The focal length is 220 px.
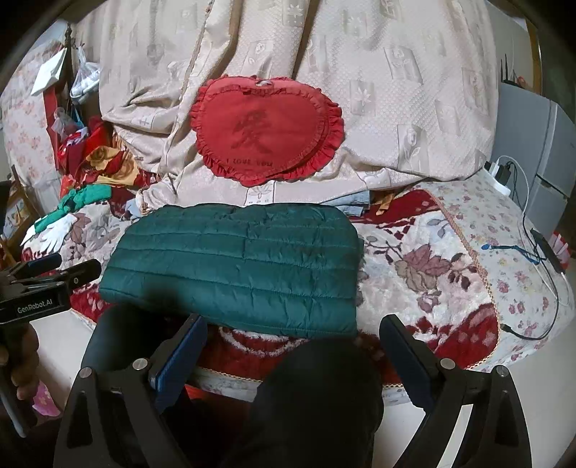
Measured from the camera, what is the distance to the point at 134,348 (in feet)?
0.78

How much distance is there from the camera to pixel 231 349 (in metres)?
0.31

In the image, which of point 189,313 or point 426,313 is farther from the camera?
point 426,313

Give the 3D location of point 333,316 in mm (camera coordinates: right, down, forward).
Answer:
(54, 79, 269)

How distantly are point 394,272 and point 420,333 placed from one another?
136 millimetres

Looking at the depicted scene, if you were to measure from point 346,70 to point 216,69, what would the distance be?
0.44m

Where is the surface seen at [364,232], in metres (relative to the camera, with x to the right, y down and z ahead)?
(0.178, -0.053, 0.507)

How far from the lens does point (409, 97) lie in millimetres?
506

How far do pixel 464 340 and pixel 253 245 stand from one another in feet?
1.22

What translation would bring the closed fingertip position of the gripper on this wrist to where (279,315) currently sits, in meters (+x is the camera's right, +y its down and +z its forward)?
(-0.014, 0.039, 0.138)

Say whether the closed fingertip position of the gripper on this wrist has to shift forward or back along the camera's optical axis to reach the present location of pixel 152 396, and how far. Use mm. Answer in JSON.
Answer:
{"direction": "back", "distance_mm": 75}

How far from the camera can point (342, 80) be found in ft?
1.75

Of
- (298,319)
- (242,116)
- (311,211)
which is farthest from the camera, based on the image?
(242,116)

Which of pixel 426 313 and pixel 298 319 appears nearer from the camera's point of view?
pixel 298 319

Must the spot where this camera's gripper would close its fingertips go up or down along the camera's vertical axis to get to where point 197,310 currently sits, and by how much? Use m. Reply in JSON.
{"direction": "down", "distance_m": 0.037}

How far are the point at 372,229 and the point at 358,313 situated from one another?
0.871ft

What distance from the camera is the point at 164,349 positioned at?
0.08m

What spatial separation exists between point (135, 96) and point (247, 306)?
3.321ft

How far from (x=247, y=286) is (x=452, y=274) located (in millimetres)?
365

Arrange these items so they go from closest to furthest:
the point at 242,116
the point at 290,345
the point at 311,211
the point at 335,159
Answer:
1. the point at 290,345
2. the point at 311,211
3. the point at 242,116
4. the point at 335,159

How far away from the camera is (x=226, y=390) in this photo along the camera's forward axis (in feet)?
1.10

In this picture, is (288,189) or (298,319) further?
(288,189)

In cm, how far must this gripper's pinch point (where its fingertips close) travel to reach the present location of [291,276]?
16.6

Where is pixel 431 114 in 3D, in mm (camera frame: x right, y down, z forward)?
(469, -463, 513)

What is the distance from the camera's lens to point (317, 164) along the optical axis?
615 millimetres

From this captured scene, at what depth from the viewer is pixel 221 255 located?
0.31 metres

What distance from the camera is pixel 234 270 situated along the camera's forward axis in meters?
0.29
